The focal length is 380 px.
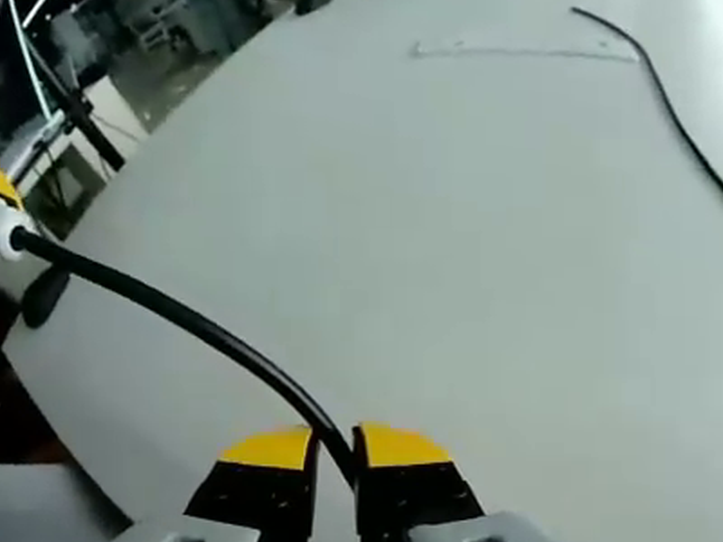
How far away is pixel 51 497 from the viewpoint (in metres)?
0.199

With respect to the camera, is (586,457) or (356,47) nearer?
(586,457)

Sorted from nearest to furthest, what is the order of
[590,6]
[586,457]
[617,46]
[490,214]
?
1. [586,457]
2. [490,214]
3. [617,46]
4. [590,6]

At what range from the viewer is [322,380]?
0.228 metres

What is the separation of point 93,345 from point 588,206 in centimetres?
44.8

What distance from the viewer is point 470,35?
1.454 feet

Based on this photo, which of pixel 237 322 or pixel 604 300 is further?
pixel 237 322

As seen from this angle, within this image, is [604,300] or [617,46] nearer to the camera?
[604,300]

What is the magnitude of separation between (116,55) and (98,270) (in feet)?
18.352

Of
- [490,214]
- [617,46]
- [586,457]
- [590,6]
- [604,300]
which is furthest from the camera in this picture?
[590,6]

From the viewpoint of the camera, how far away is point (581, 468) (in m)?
0.152

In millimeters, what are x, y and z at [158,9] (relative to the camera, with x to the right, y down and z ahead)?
(-2274, -2985, 3167)

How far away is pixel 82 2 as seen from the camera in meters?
2.995

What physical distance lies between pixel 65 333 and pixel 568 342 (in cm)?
46.6

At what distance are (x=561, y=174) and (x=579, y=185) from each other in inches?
0.70

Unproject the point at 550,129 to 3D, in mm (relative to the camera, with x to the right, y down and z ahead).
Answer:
(171, -121, 294)

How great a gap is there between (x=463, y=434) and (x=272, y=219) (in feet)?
0.782

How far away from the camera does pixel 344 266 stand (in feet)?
0.903

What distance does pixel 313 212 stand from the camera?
31.9 centimetres

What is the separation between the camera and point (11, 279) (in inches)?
46.17

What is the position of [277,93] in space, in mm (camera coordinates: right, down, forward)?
(-117, -256, 499)

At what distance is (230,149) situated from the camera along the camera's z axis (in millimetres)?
438

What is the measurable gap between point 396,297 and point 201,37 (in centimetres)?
391.9
